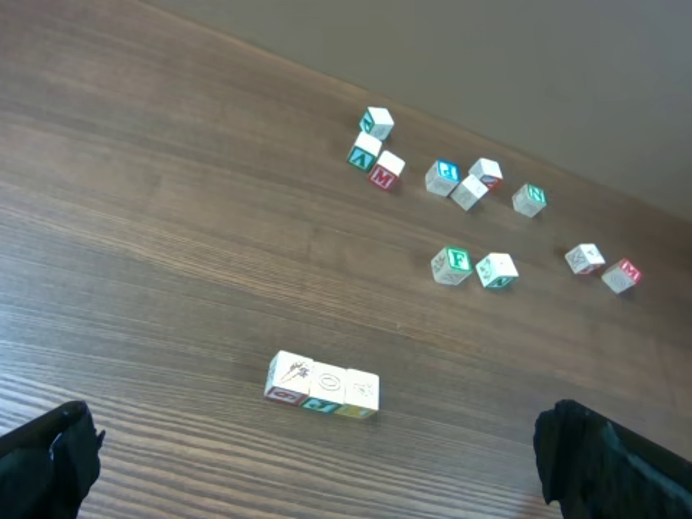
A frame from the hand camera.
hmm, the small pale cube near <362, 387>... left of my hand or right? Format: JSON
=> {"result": "right"}
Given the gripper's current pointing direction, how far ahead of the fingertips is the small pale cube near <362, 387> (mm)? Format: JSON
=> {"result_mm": 228}
